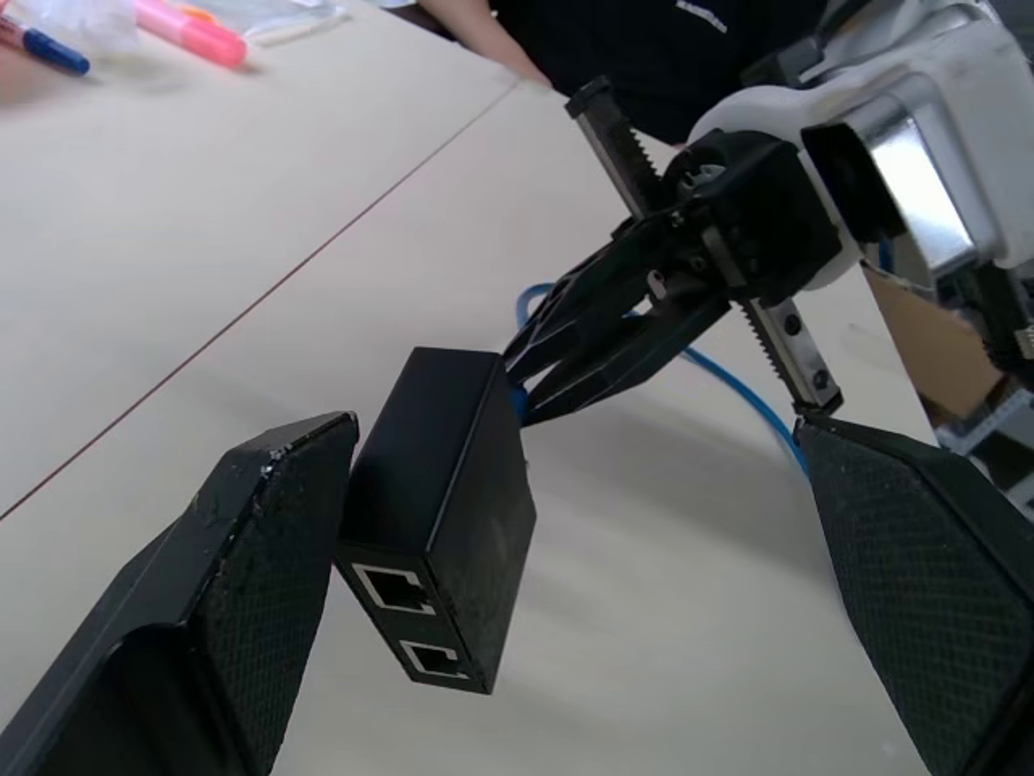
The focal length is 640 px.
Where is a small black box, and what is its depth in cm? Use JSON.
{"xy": [441, 518], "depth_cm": 9.6}
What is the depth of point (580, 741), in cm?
17.0
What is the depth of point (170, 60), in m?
0.395
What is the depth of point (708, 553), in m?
0.242
